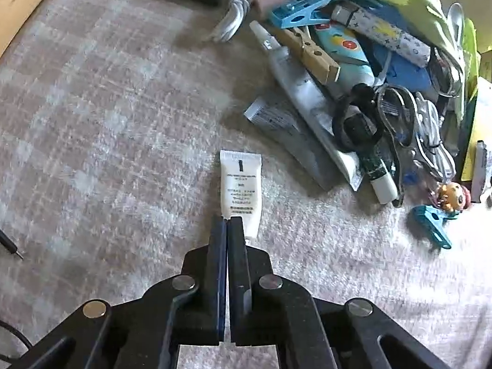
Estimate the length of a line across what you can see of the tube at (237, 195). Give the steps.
Physical size ~ 2.0 cm
Edges: (220, 195), (262, 195)
Size in the image = 262 - 220 = 42 px
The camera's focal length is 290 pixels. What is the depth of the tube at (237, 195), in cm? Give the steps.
Depth = focal length * physical size / size in the image = 290 * 2.0 / 42 = 13.8 cm
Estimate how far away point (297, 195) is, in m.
0.137
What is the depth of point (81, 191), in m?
0.114
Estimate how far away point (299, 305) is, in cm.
6.4
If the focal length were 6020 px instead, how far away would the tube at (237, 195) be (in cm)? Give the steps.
Depth = focal length * physical size / size in the image = 6020 * 2.0 / 42 = 286.7 cm
